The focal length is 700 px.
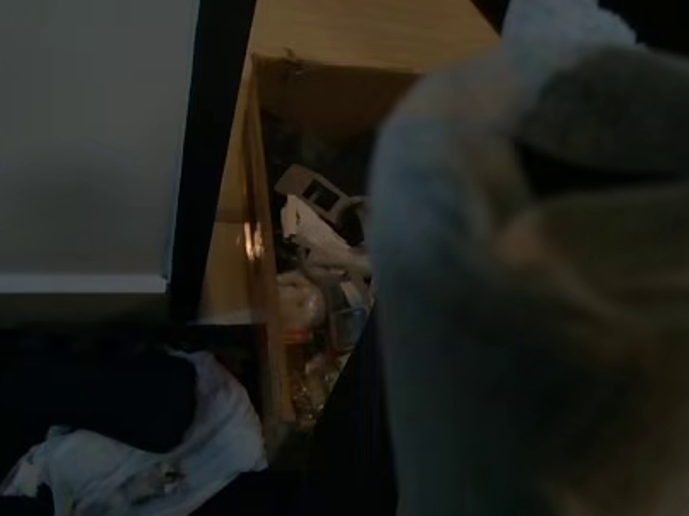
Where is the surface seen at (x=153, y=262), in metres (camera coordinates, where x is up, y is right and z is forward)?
(-0.003, -0.183, 0.692)

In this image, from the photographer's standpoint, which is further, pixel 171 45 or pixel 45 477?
pixel 45 477

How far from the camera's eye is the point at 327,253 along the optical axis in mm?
772

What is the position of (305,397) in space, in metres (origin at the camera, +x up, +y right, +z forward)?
(-0.135, -0.037, 0.699)

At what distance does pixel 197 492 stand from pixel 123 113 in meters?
0.385

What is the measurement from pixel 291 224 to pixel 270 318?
151mm

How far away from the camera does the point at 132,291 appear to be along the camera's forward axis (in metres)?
0.711

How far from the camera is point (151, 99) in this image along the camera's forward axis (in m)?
0.481

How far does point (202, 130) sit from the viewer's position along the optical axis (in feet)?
1.601

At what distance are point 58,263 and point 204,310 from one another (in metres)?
0.179

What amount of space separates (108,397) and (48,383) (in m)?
0.059

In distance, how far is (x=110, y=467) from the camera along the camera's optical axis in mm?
685

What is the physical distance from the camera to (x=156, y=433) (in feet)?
2.259

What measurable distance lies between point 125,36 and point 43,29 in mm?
45

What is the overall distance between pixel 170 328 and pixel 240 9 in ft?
1.490

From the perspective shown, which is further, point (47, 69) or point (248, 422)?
point (248, 422)

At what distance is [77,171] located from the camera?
54.3 centimetres

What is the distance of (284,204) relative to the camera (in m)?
0.800

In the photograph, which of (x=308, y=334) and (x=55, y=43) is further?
(x=308, y=334)

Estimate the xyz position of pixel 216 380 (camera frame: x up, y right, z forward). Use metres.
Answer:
(-0.122, -0.127, 0.723)

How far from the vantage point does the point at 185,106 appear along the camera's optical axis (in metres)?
0.490
